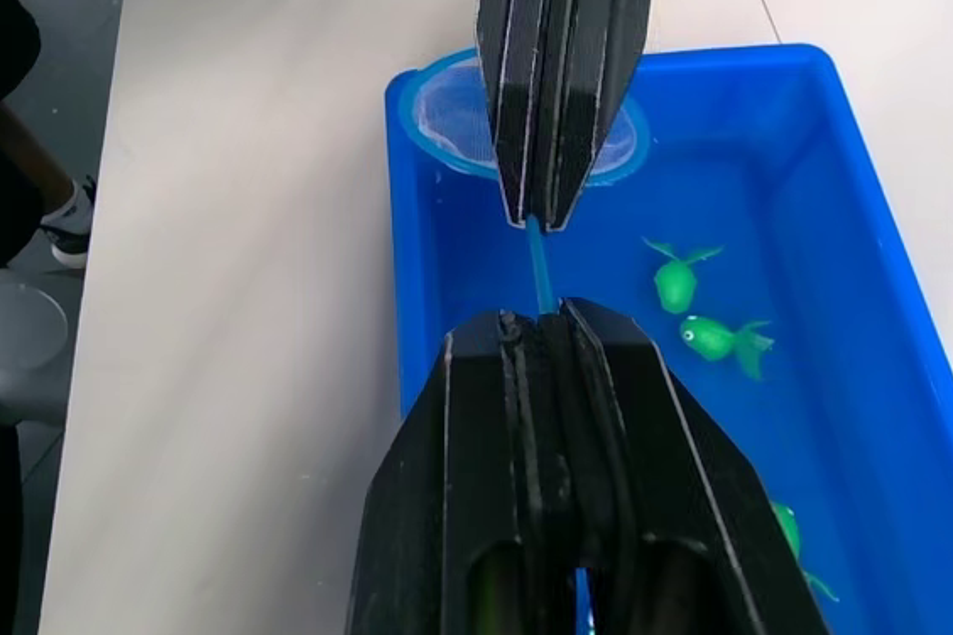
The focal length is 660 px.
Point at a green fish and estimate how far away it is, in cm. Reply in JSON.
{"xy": [676, 282], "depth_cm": 27.0}
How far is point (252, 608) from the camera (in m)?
0.243
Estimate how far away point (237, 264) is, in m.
0.300
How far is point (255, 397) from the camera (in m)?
0.275
